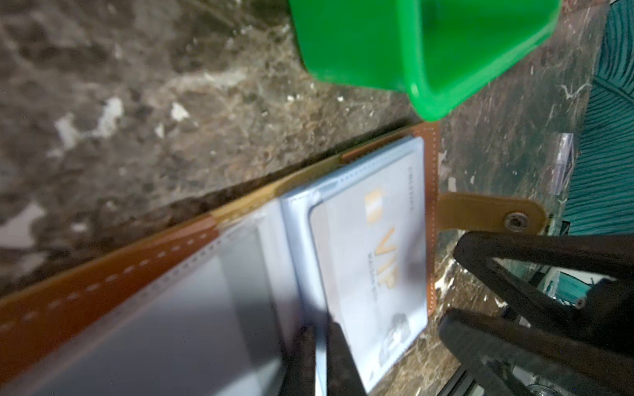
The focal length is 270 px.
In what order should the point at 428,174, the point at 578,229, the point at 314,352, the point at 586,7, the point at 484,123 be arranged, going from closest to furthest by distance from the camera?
the point at 314,352, the point at 428,174, the point at 484,123, the point at 586,7, the point at 578,229

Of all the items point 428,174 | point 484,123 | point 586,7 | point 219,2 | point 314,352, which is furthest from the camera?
point 586,7

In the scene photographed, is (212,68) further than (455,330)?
No

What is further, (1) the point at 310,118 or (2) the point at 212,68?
(1) the point at 310,118

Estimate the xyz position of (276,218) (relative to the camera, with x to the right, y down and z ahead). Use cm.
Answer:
(-1.2, 0.5, 7.7)

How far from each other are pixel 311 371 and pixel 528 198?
0.306 metres

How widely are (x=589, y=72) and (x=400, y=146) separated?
1.518 feet

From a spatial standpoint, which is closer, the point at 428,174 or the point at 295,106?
the point at 295,106

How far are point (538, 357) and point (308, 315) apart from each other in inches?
2.75

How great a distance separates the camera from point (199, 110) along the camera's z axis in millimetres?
62

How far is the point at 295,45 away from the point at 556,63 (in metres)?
0.307

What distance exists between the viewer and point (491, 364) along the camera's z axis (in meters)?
0.097

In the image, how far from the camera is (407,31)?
0.137 feet

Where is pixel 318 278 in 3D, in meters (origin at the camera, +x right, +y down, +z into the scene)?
(0.001, 0.024, 0.087)

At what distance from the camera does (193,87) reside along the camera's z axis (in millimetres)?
60

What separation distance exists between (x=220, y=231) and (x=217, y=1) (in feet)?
0.165

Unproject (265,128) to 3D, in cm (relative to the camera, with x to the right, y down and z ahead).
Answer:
(-1.4, -1.8, 7.4)

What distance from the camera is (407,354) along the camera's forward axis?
0.164m

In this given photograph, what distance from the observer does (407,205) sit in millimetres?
109

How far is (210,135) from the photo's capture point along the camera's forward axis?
0.065 m

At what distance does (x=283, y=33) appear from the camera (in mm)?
71

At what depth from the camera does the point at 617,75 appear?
0.427 metres

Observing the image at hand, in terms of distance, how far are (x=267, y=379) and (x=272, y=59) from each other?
88 mm
